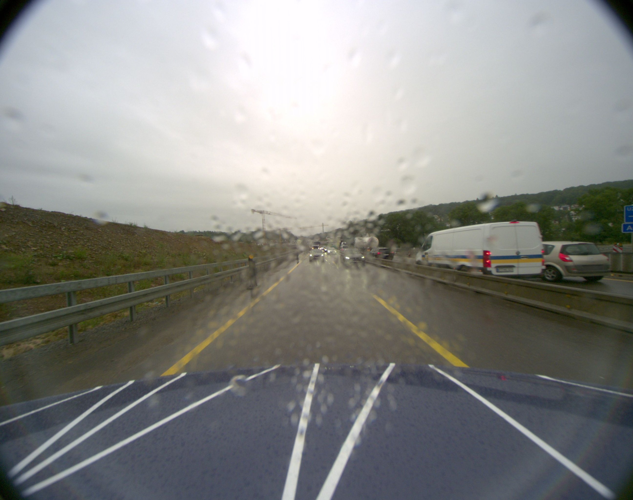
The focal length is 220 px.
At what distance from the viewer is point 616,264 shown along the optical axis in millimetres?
7460

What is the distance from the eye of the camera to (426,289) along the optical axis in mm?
8633

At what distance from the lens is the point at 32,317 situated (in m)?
6.46

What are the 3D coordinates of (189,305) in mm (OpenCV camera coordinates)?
(-4352, 1803, 7527)

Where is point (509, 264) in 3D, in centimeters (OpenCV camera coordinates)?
(572, 35, 664)

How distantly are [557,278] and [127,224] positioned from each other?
24.8 metres

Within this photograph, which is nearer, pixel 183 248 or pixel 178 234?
pixel 183 248

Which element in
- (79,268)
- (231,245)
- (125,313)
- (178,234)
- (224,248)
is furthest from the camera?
(231,245)

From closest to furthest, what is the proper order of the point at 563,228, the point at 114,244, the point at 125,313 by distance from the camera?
the point at 125,313, the point at 563,228, the point at 114,244

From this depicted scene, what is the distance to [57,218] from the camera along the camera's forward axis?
12.6 meters

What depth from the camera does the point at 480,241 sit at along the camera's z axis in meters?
7.70

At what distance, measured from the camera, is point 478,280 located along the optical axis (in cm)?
707

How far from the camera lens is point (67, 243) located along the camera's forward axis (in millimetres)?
11109

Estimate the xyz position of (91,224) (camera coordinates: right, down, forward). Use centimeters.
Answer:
(-1454, -180, 1430)

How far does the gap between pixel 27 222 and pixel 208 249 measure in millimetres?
14421

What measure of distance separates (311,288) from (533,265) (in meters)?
7.43

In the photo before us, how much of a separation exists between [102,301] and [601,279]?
17.7 meters

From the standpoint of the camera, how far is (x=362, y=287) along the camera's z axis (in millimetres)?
9192

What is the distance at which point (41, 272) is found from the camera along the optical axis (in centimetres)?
844

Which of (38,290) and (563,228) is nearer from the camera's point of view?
(563,228)

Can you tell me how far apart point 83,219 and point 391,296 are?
19.7 metres

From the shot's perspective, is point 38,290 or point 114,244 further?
point 114,244

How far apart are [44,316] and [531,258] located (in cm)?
1461
